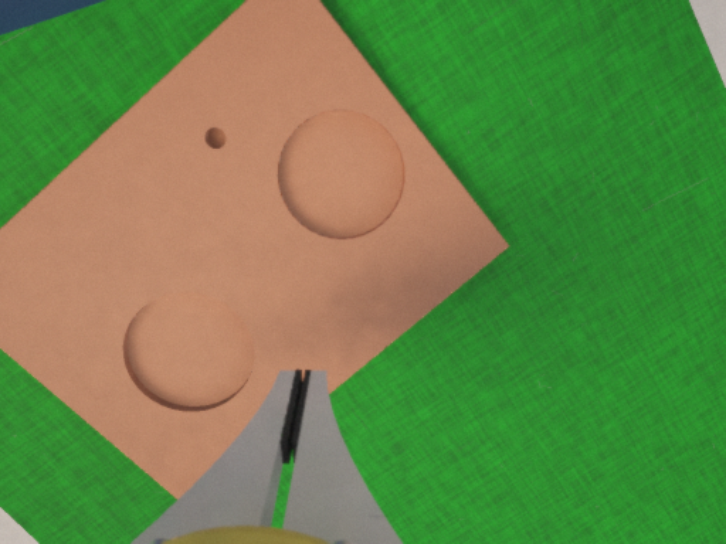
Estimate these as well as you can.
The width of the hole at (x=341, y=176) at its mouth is 4.8 cm.
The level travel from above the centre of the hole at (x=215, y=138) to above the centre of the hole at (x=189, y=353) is 8.4 cm.
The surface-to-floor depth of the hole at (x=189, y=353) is 0.4 cm.
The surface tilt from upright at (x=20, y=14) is 0 degrees.
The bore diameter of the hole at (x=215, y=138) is 0.8 cm.
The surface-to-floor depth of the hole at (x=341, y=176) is 0.5 cm.
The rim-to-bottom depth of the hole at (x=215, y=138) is 0.5 cm.
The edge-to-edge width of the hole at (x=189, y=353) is 5.1 cm.
